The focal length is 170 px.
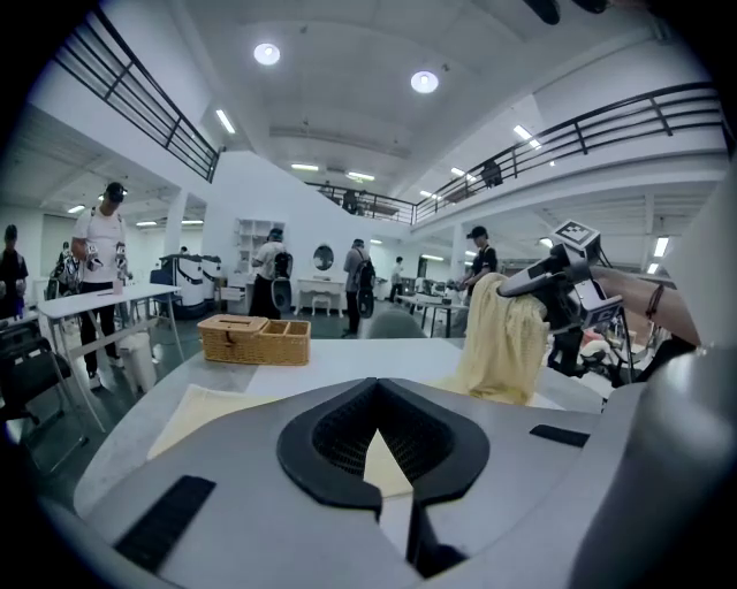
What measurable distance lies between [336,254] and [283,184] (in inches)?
79.56

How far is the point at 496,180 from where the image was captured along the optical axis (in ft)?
9.39

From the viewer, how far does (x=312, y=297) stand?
11.839 feet

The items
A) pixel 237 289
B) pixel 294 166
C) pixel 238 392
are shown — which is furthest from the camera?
pixel 294 166

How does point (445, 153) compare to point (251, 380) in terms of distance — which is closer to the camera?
point (251, 380)

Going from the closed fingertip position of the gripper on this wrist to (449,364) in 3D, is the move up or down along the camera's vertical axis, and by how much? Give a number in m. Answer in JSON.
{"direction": "down", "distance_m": 0.189}

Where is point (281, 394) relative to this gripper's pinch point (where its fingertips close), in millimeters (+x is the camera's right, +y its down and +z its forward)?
(-209, 166, 213)

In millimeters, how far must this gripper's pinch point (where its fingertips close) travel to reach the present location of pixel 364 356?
478

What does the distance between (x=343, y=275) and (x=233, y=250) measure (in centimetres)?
251.9

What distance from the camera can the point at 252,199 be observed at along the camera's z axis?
10.097 feet

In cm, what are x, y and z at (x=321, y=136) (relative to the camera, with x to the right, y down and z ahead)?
(-191.5, -576.4, 496.5)

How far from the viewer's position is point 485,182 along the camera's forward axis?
3.11 meters

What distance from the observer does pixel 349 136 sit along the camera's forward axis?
512.5 cm

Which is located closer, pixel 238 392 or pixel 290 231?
pixel 238 392

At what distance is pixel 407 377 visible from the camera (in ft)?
1.48

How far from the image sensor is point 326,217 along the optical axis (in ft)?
12.09

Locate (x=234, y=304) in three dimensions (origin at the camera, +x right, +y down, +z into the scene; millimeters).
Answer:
(-2724, 214, 2872)

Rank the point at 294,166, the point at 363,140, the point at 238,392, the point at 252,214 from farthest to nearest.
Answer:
the point at 294,166 → the point at 363,140 → the point at 252,214 → the point at 238,392

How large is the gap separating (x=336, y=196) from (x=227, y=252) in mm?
4047

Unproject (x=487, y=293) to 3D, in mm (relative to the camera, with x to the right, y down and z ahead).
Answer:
(192, 1, 265)

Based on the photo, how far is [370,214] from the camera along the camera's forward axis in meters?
5.85

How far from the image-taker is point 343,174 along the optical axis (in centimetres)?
721.5

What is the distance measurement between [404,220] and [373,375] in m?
6.48

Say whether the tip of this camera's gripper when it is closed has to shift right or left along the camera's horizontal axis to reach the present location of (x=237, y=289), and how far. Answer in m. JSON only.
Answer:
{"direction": "left", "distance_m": 2.520}

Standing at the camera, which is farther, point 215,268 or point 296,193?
point 296,193

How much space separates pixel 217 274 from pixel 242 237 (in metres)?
0.93

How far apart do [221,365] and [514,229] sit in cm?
474.0
